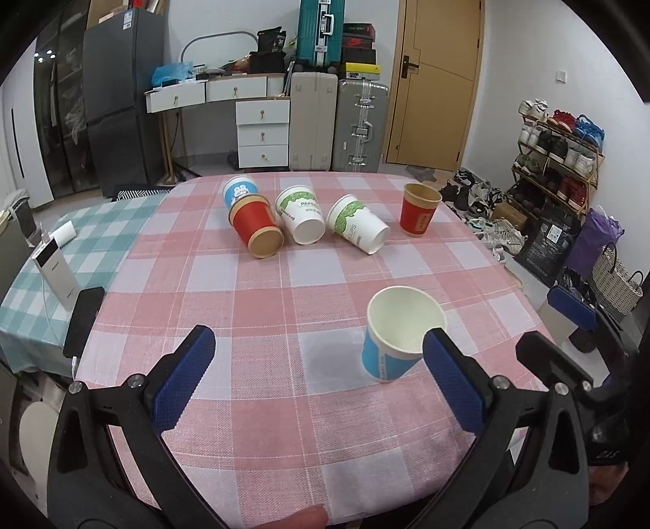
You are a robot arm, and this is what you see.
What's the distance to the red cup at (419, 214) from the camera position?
about 428 millimetres
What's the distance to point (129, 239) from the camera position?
about 538 millimetres
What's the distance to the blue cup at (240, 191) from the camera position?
about 427 millimetres
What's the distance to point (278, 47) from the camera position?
about 1203 millimetres
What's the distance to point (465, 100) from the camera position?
about 1940 millimetres
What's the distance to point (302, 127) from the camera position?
about 1548 millimetres
